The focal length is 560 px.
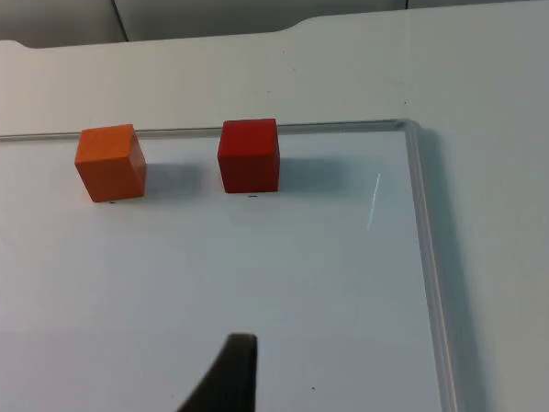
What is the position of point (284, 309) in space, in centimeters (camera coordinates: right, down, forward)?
(0.8, 8.1, 43.3)

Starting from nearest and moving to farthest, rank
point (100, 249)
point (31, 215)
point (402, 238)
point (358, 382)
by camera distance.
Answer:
point (358, 382) → point (402, 238) → point (100, 249) → point (31, 215)

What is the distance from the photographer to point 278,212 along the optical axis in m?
0.51

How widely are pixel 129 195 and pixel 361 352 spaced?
0.27 meters

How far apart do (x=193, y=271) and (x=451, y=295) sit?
0.21 metres

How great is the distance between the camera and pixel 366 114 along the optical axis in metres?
0.60

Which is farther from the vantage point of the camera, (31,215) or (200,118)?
(200,118)

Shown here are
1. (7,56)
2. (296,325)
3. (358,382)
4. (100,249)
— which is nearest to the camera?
(358,382)

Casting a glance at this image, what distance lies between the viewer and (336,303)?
0.43 m

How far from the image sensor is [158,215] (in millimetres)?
520

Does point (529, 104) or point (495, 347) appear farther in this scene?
point (529, 104)

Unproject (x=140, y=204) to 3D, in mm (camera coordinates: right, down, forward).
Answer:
(-127, -1, 533)

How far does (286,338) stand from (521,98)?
36.5 cm

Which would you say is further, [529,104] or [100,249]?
[529,104]

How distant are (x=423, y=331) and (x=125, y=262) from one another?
0.25 m

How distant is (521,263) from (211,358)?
0.25 m

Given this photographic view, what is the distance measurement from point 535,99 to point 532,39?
115 mm

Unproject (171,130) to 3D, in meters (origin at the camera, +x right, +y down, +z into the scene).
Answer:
(-0.110, -0.081, 0.603)

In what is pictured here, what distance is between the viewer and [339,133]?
1.874 feet

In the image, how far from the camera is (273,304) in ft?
1.44

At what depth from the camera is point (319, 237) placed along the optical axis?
1.573 feet

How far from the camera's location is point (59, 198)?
1.813 feet

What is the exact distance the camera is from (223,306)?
0.44 meters
